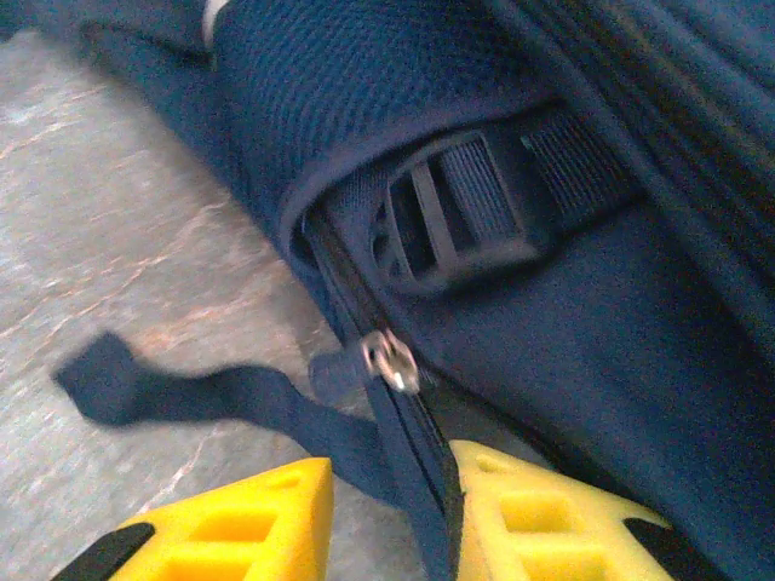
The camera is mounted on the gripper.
Question: Quick one: tapping the loose strap @ column 182, row 393 to move it farther from the black buckle @ column 454, row 218. left or right side, as seen in the image?
Answer: right

Question: If you widened the canvas to add room next to the loose strap @ column 182, row 393 on the side away from the black buckle @ column 454, row 218, which edge would you extend, left or right?
Answer: left

